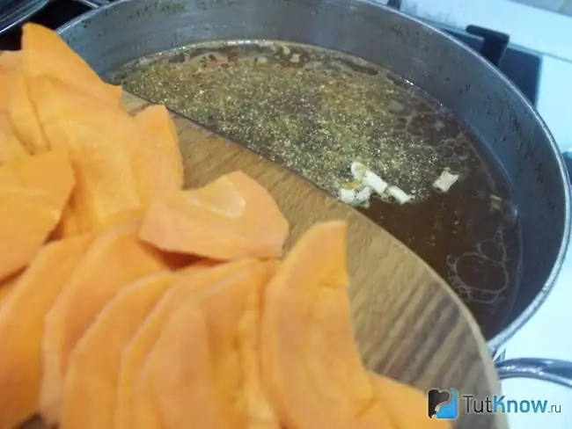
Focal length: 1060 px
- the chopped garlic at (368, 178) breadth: 0.7 cm
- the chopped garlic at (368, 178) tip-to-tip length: 1.9 cm
